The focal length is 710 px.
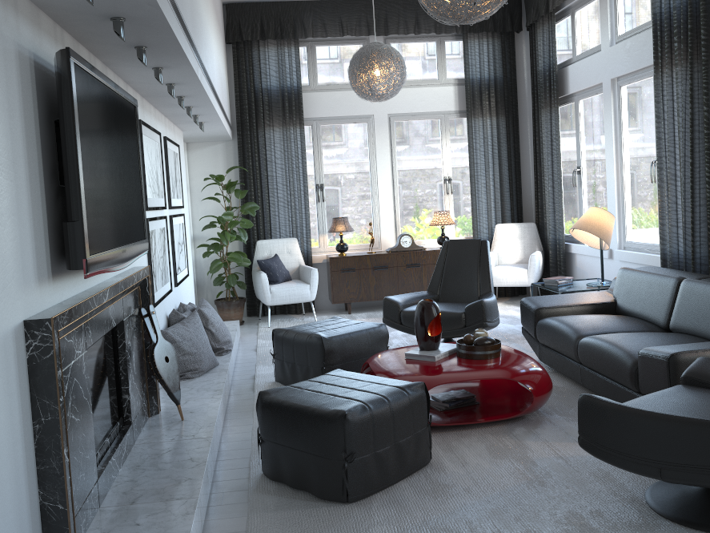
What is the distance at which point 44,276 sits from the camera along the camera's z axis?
86.4 inches

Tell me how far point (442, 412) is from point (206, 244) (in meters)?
4.33

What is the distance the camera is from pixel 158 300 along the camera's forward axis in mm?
4295

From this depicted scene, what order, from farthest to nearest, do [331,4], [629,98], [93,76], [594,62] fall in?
[331,4], [594,62], [629,98], [93,76]

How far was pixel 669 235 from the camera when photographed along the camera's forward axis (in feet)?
17.0

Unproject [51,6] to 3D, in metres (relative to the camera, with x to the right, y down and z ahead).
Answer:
(-1.00, -0.85, 2.28)

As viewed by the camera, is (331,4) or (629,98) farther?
(331,4)

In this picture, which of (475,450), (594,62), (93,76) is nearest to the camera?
(93,76)

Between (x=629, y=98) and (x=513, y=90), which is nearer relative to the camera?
(x=629, y=98)

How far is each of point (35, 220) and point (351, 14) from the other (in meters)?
5.88

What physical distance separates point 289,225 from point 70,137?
5293 mm

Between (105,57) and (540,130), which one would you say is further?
(540,130)

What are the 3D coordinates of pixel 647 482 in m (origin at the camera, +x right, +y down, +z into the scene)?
(1.15, 0.85, 2.86)

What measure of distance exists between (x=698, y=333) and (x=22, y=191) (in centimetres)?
341

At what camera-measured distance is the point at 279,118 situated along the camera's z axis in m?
7.38

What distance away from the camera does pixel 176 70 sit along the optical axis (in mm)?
3496

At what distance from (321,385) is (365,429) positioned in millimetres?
419

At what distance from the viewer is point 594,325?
4.25 metres

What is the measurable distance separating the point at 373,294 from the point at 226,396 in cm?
321

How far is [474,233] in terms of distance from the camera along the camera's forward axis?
7.77 meters

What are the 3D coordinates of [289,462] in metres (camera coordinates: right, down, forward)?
(-0.27, 0.82, 2.99)

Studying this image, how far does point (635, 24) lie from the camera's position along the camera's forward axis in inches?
226

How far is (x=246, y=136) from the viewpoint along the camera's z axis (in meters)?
7.37
